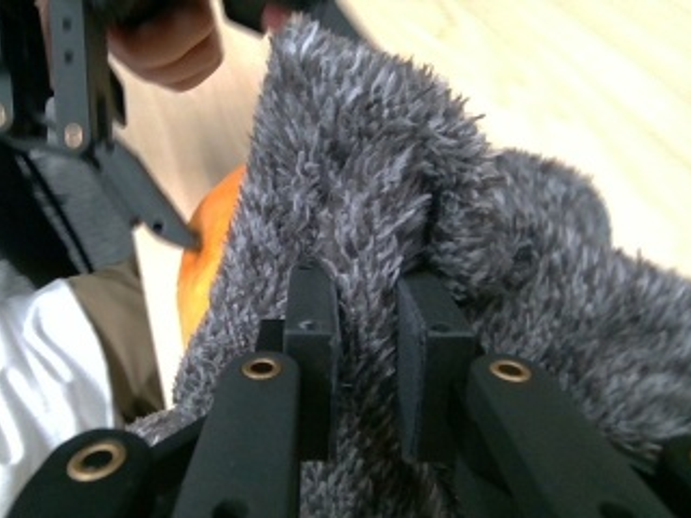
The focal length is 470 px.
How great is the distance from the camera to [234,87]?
338 millimetres

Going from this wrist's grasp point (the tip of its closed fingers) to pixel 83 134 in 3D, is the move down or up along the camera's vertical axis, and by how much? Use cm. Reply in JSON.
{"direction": "up", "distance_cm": 4.2}

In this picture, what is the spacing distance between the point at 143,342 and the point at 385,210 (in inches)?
12.19

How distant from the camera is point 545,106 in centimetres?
28.5

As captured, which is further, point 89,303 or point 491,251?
point 89,303

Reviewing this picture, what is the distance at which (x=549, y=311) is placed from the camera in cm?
9.6

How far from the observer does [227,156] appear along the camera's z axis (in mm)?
301

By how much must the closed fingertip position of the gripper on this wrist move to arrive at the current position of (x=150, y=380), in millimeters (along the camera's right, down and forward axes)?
(-144, 83, 222)

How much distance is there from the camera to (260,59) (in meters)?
0.351

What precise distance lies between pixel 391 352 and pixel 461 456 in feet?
0.073

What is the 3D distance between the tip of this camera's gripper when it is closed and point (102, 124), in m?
0.090

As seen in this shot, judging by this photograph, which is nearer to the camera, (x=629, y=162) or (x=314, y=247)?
(x=314, y=247)

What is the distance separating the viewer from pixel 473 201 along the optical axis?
0.090 m

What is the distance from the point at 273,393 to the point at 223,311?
0.128ft

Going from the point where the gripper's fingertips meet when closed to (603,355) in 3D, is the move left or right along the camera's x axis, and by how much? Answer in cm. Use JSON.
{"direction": "right", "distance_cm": 5.1}

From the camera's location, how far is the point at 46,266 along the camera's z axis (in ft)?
1.573

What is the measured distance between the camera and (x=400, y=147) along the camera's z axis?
0.282 ft

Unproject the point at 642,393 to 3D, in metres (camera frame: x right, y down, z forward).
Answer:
(0.059, 0.027, 0.097)

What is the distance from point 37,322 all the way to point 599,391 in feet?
1.208

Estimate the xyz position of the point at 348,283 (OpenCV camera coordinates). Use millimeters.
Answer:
(0, 5, 88)

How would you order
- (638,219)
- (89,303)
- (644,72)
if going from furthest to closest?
1. (89,303)
2. (644,72)
3. (638,219)

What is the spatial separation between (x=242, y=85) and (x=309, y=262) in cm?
28.4

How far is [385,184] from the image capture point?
0.086 m

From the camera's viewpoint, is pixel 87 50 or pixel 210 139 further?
pixel 210 139

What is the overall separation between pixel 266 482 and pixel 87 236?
4.441 feet

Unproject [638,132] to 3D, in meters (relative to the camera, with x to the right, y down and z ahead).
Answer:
(0.158, -0.069, 0.265)

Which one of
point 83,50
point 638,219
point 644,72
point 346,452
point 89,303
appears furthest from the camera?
point 89,303
